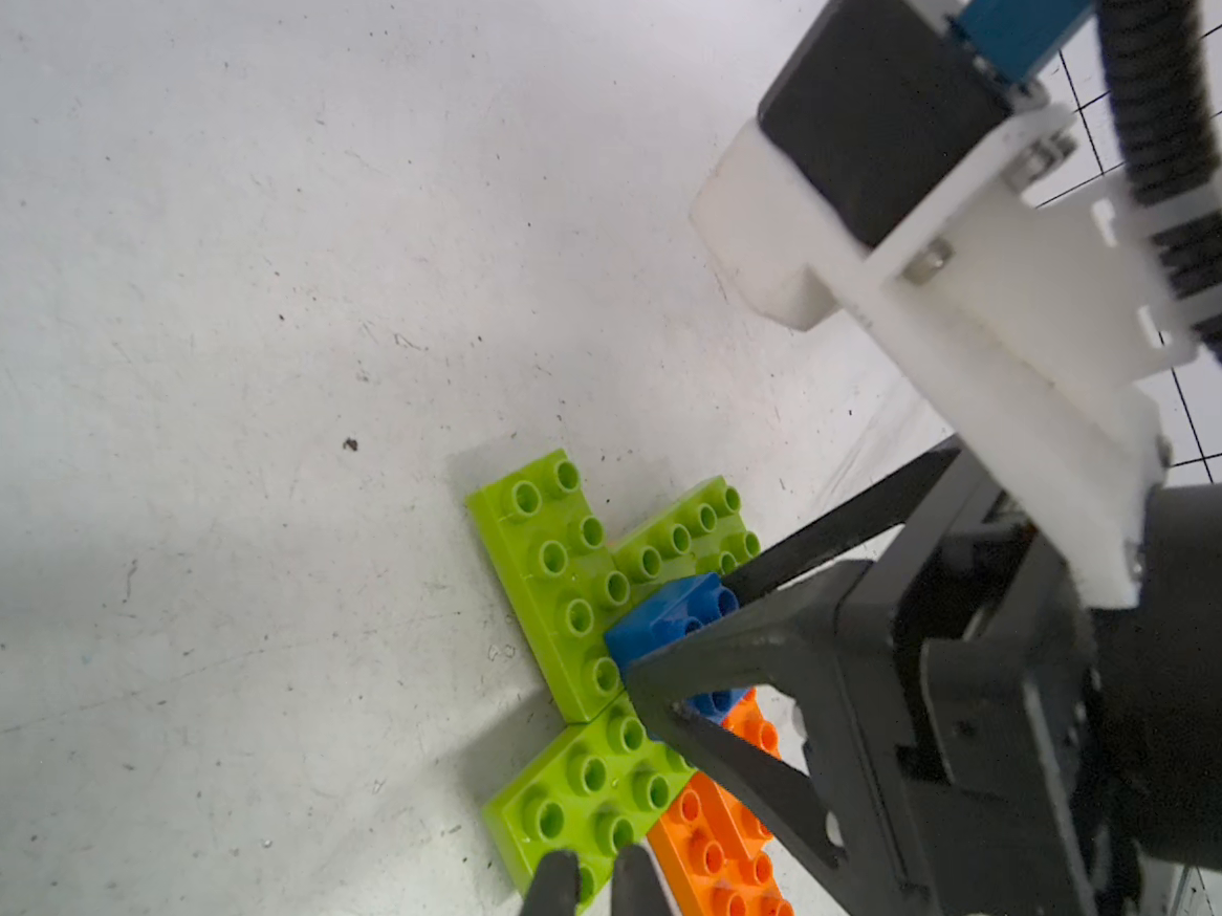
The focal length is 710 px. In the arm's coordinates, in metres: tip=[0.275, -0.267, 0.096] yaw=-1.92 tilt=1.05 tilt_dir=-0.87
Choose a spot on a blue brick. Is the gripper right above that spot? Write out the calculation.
Blue brick: at (690, 602)
Going straight down, the gripper lands at: (321, 841)
Error right in the picture: about 0.076 m
Error up in the picture: about 0.052 m
Picture right, in the arm's axes = (cos(yaw), sin(yaw)) = (cos(-1.92), sin(-1.92)) = (-0.342, -0.940)
Picture up, in the arm's axes = (-sin(yaw), cos(yaw)) = (0.940, -0.342)
Move = error right * picture right + error up * picture up = 0.076 * (-0.342, -0.940) + 0.052 * (0.940, -0.342) = (0.023, -0.089) m
New position = tip + move = (0.275, -0.267) + (0.023, -0.089) = (0.298, -0.356) m
Length of the move = sqrt(0.023^2 + (-0.089)^2) = 0.092 m
Lined up (within 0.02 m)? 0.092 >= 0.02, so no
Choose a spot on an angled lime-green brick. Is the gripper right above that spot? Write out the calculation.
Angled lime-green brick: at (536, 523)
Going straight down, the gripper lands at: (321, 841)
Error right in the picture: about 0.041 m
Error up in the picture: about 0.070 m
Picture right, in the arm's axes = (cos(yaw), sin(yaw)) = (cos(-1.92), sin(-1.92)) = (-0.342, -0.940)
Picture up, in the arm's axes = (-sin(yaw), cos(yaw)) = (0.940, -0.342)
Move = error right * picture right + error up * picture up = 0.041 * (-0.342, -0.940) + 0.070 * (0.940, -0.342) = (0.052, -0.062) m
New position = tip + move = (0.275, -0.267) + (0.052, -0.062) = (0.327, -0.329) m
Length of the move = sqrt(0.052^2 + (-0.062)^2) = 0.081 m
Lined up (within 0.02 m)? 0.081 >= 0.02, so no
